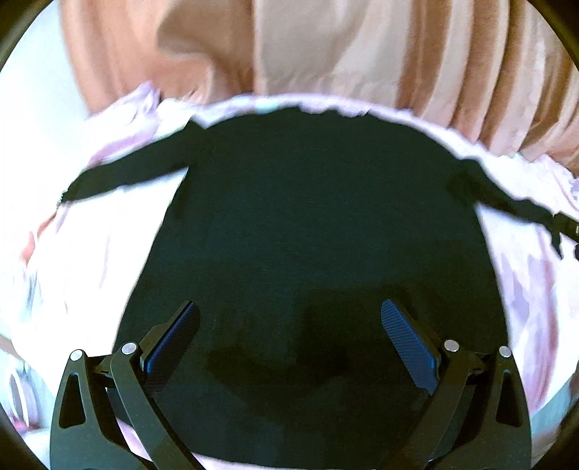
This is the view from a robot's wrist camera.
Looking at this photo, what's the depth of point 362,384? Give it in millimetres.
~137 mm
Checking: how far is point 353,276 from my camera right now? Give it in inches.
~7.7 in
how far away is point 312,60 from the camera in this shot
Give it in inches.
~12.4 in
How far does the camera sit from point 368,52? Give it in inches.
~11.1 in
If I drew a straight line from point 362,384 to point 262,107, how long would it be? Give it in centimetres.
~46.3 cm
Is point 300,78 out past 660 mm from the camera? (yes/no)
No
